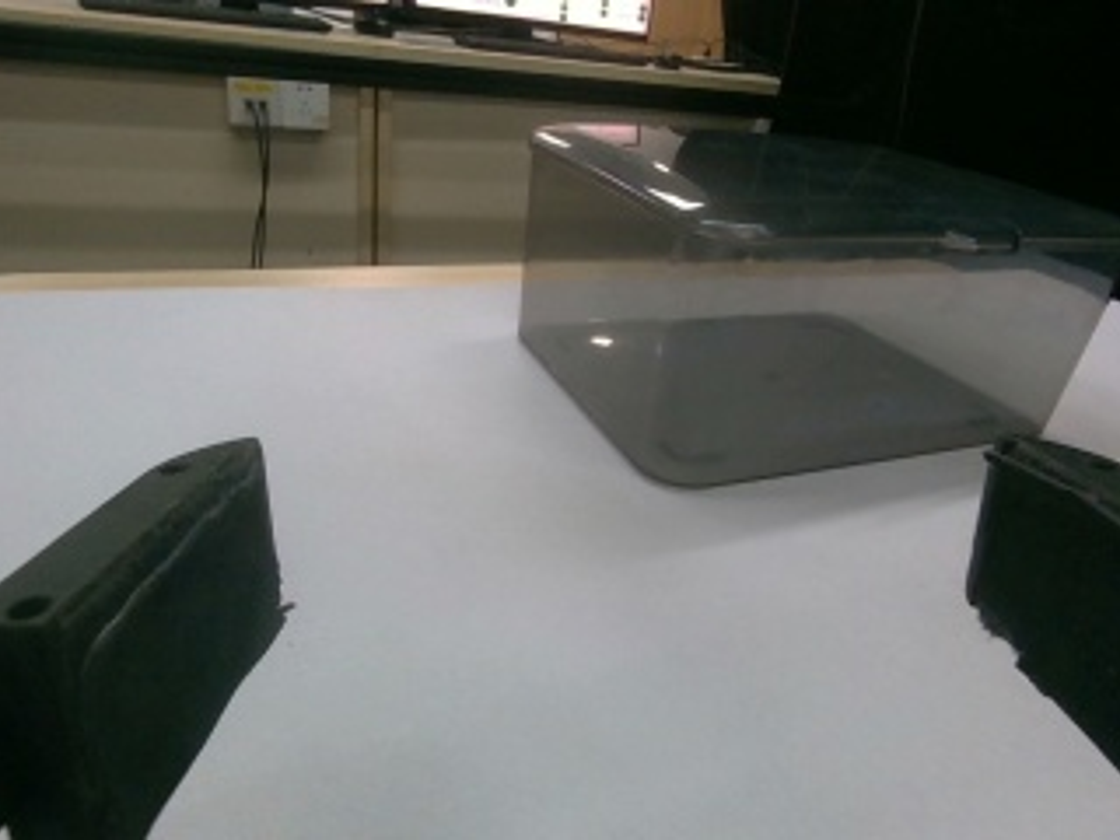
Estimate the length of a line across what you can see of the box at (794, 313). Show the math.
True size ≈ 25.3 cm
Edge pixels: (524, 296), (1093, 332)
Size in the image = √((1093 - 524)² + (332 - 296)²) = 570 px
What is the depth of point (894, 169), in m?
0.354
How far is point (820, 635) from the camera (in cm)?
22.7
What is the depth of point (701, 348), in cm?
25.9
